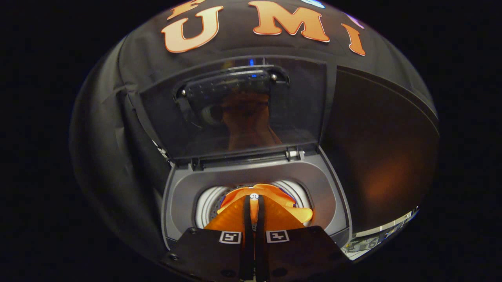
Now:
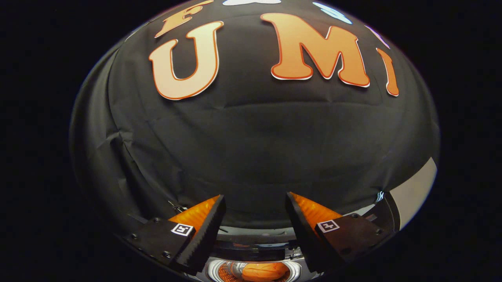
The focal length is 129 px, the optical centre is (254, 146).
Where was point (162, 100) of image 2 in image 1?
[169, 55]
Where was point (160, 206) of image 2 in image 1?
[154, 160]
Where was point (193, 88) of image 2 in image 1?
[198, 42]
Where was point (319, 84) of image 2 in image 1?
[287, 37]
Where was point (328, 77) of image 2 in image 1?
[293, 34]
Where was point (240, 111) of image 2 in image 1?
[231, 53]
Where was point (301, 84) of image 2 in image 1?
[274, 37]
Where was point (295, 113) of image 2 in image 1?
[271, 54]
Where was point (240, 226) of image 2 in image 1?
hidden
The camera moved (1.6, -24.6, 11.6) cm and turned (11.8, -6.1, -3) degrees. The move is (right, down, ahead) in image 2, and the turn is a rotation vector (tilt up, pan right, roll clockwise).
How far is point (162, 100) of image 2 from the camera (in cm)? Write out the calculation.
In image 1: (169, 55)
Lens distortion: too large to triangulate
Depth ≈ 37.4 cm
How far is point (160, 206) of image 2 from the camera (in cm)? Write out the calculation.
In image 1: (154, 160)
Lens distortion: too large to triangulate
Depth ≈ 58.2 cm
